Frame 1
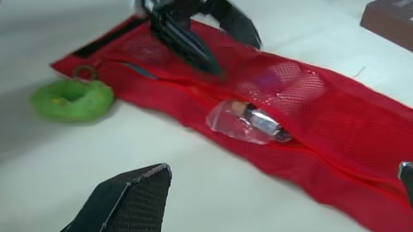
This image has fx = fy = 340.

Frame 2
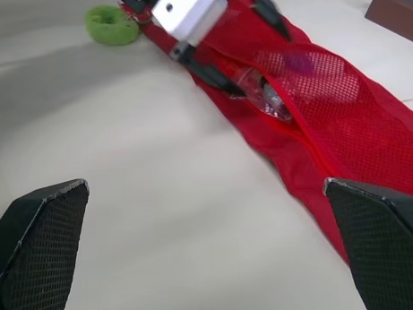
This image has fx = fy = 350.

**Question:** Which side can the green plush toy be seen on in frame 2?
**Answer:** left

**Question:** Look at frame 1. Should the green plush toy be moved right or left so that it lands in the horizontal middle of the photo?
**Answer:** right

